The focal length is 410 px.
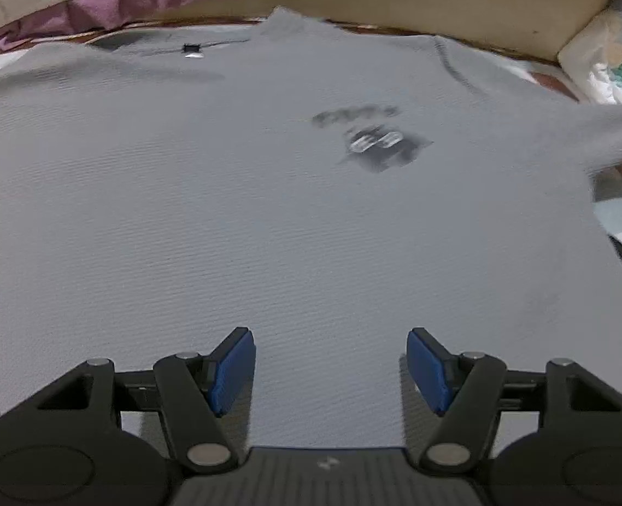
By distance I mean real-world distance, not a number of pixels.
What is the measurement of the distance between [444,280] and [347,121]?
0.122 m

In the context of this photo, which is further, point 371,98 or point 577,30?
point 577,30

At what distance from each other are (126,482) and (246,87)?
267 mm

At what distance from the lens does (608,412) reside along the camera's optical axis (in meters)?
0.064

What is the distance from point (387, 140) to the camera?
240 mm

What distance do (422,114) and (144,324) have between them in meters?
0.215

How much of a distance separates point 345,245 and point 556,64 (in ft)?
1.780

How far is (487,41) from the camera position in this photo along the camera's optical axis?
44.5 centimetres

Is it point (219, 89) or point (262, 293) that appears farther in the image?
point (219, 89)

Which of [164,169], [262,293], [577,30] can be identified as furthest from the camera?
[577,30]

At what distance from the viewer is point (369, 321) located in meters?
0.169

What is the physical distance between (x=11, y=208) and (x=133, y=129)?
0.295 ft

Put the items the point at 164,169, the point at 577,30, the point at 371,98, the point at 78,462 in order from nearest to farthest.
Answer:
the point at 78,462
the point at 164,169
the point at 371,98
the point at 577,30

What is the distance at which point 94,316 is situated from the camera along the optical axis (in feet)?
0.493

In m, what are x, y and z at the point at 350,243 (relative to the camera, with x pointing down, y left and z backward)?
(-0.005, -0.019, -0.193)

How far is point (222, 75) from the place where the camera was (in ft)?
0.914

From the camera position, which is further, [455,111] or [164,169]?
[455,111]

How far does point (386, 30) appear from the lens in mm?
404

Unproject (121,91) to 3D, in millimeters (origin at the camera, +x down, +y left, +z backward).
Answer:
(-114, 136, -252)

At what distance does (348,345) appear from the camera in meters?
0.162

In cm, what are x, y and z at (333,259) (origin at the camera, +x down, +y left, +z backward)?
(0.3, -1.0, -18.7)

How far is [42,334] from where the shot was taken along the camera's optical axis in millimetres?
140

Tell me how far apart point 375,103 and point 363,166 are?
0.195ft
